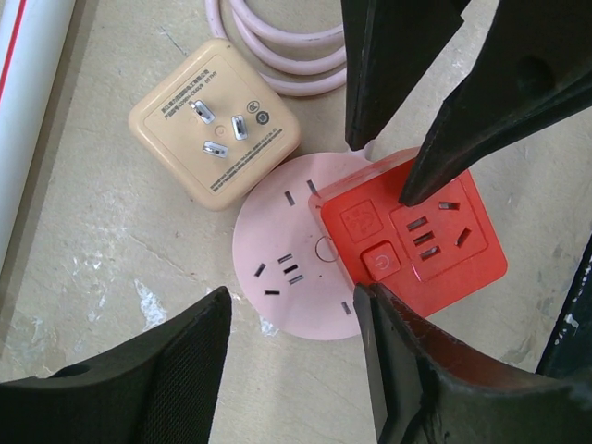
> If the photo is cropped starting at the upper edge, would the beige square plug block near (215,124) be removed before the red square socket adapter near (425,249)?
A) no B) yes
B
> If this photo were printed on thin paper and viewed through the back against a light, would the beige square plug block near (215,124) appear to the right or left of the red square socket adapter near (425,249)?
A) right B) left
A
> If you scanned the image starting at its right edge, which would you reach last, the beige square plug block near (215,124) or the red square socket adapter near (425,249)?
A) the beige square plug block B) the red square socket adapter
A
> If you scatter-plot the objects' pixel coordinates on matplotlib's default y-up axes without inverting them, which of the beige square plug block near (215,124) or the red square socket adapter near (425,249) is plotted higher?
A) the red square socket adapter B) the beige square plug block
A
